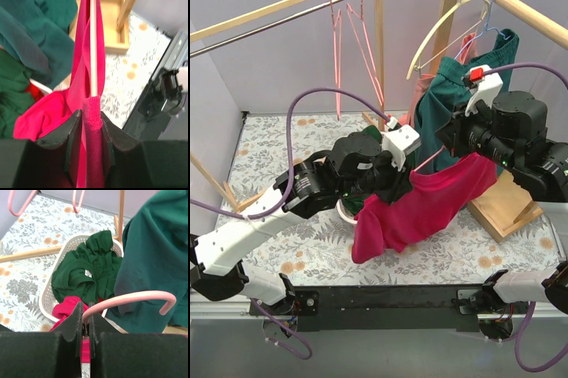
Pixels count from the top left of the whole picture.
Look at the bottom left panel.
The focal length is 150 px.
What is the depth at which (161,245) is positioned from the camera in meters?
0.277

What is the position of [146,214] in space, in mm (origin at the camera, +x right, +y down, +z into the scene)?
(73, -98, 219)

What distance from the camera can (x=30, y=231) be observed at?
76.8 cm

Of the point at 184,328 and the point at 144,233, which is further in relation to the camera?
the point at 184,328

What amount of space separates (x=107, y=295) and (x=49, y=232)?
468 mm

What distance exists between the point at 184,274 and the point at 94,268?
27.8cm

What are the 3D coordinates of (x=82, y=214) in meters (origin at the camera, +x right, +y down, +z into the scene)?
(-0.060, -0.348, 0.768)

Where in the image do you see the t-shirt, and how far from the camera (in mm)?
(65, 308), 493 mm

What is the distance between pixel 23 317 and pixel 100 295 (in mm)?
340

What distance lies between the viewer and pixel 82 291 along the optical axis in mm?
521

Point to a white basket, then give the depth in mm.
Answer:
(53, 284), 549 mm

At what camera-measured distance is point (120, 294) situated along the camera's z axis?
383mm

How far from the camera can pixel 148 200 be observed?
20.9 centimetres

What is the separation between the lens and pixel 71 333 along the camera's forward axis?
0.075m

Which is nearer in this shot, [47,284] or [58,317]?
[58,317]

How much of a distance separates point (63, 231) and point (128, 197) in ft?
1.070

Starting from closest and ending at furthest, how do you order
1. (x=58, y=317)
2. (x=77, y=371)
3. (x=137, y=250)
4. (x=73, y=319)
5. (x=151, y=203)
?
(x=77, y=371), (x=73, y=319), (x=151, y=203), (x=137, y=250), (x=58, y=317)

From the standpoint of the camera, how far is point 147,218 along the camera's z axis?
0.224m

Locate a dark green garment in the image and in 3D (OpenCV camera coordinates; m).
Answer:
(88, 268), at (-0.020, -0.055, 0.535)

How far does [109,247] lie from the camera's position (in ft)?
1.946
